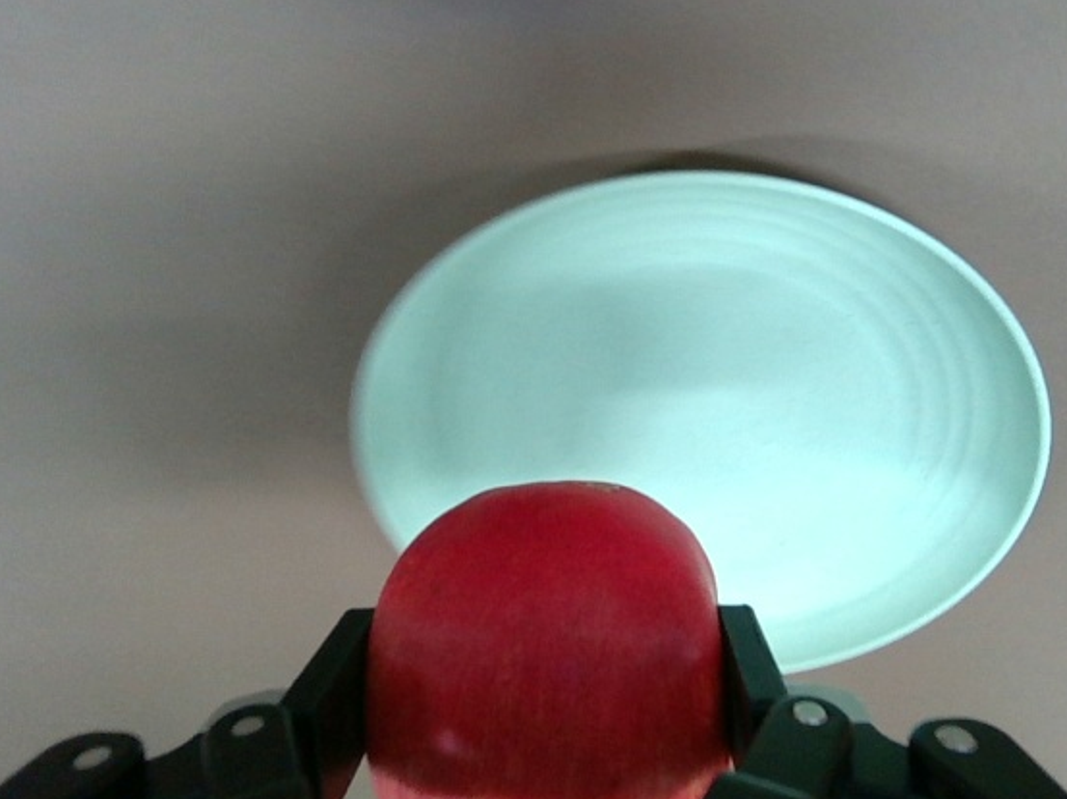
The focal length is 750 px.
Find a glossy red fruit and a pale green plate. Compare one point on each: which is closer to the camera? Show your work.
Glossy red fruit: at (545, 661), depth: about 11.8 cm
Pale green plate: at (745, 348), depth: about 24.2 cm
Comparison: 11.8 < 24.2
Closer to the camera: glossy red fruit
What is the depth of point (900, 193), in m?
0.211
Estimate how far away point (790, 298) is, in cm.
22.9
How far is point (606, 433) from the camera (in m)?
0.267
